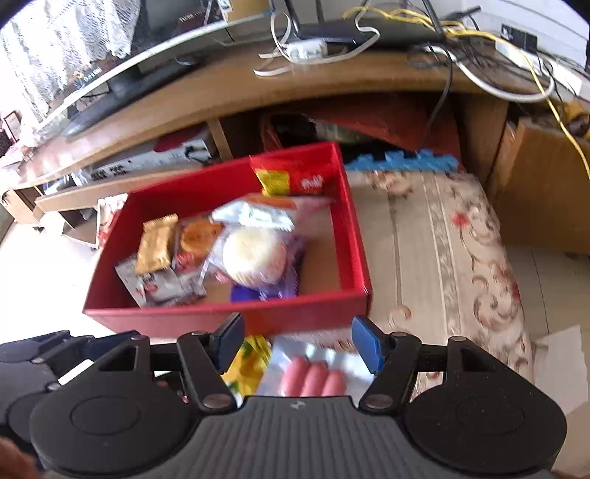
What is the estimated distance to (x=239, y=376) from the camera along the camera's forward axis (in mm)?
221

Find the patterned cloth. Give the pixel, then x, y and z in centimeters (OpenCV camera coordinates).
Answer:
[442,258], at (14.7, 0.1, 25.2)

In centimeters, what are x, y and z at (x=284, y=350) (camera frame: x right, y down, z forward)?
(-1.2, 8.3, 23.2)

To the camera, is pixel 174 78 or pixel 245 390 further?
pixel 174 78

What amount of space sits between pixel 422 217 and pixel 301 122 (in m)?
0.235

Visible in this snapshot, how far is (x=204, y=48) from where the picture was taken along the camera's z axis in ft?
1.777

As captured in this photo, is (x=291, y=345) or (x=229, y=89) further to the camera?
(x=229, y=89)

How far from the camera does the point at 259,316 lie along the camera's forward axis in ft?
0.673

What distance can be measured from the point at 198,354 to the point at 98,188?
20.09 inches

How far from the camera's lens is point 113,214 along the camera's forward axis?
0.420m

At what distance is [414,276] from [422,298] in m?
0.024

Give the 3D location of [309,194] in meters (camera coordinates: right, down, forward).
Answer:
(0.012, -0.063, 0.273)

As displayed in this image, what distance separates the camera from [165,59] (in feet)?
1.849

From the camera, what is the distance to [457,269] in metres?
0.241

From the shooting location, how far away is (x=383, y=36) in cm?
27.9

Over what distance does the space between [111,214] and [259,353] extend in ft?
1.308

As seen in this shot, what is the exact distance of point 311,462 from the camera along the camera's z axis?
0.039 metres

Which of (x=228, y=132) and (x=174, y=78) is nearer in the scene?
(x=228, y=132)
